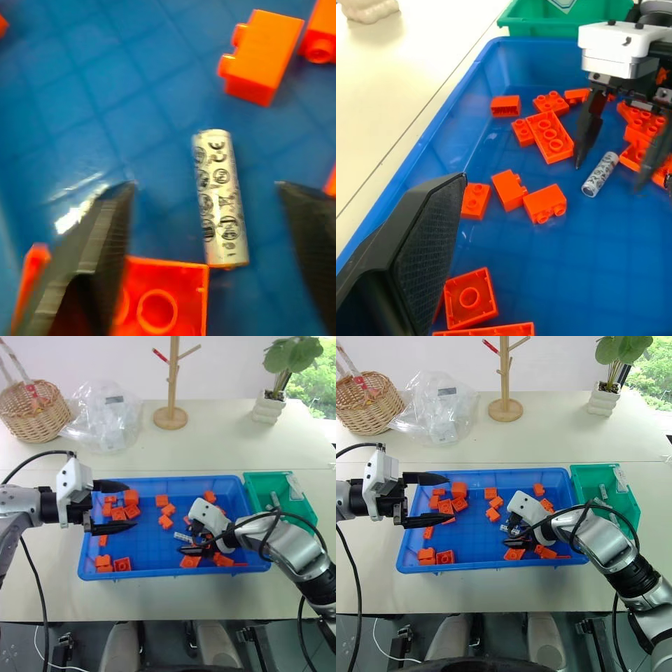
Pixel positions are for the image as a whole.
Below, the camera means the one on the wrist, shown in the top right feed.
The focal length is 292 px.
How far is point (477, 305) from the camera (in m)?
0.177
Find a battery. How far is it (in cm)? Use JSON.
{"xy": [600, 173], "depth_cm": 23.3}
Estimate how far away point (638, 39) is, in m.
0.159
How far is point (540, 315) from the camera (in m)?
0.180
